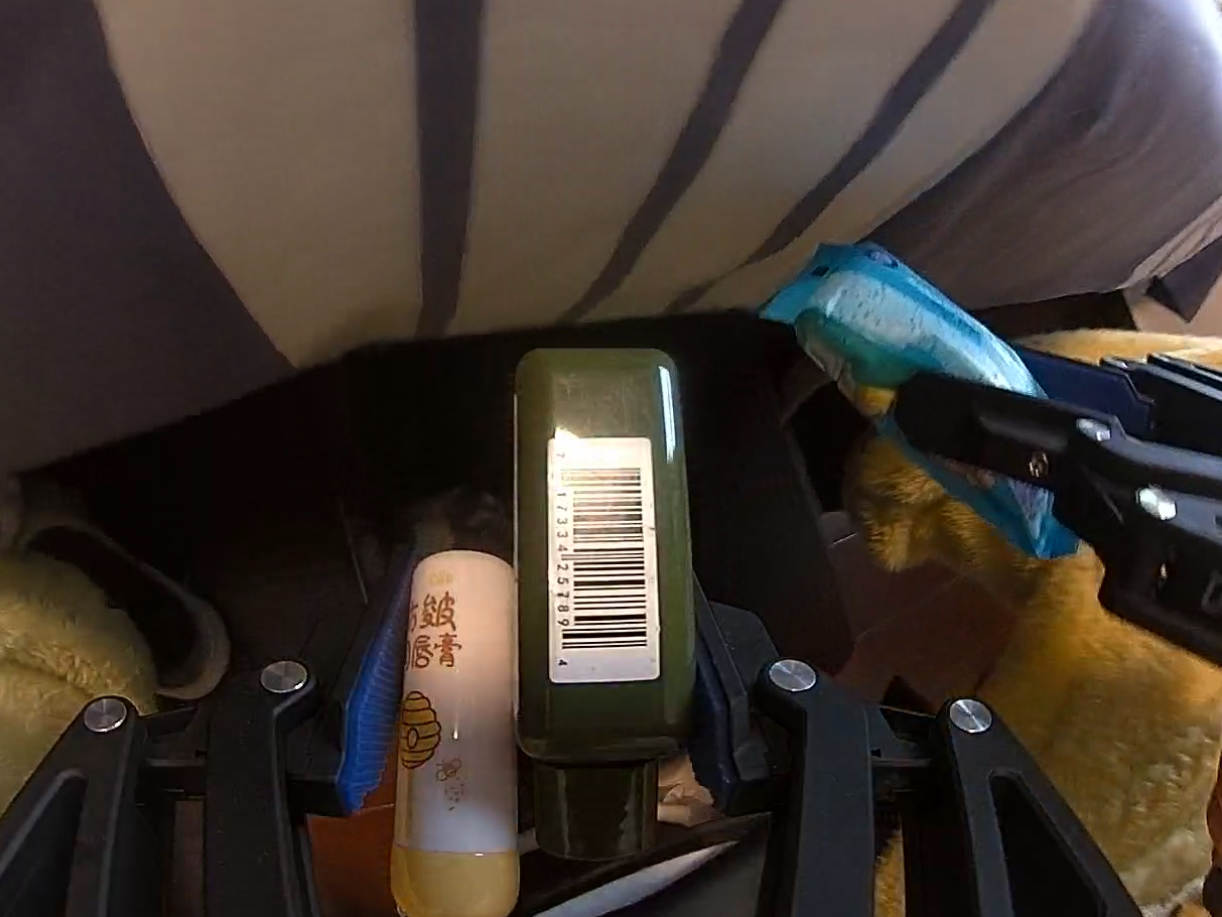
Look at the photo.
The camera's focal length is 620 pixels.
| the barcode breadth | 1.4 cm |
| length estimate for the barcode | 3.3 cm |
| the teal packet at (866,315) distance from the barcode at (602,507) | 8.2 cm |
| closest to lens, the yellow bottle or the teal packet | the yellow bottle |
